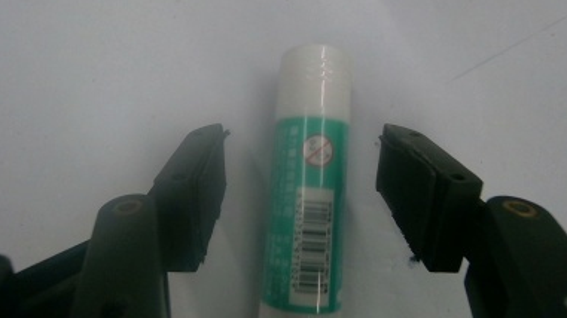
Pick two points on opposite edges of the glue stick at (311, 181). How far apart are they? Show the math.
Real size ≈ 2.3 cm
Edge pixels: (271, 180), (344, 183)
Apparent size = √((344 - 271)² + (183 - 180)²) = 73 px
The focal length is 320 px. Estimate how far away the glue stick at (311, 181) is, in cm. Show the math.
Distance from the camera = focal length × real size / apparent size = 320 × 2.3 / 73 = 10.1 cm
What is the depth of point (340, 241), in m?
0.098
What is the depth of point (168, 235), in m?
0.070
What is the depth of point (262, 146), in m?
0.122
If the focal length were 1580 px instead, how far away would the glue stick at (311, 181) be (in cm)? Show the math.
Distance from the camera = focal length × real size / apparent size = 1580 × 2.3 / 73 = 49.8 cm
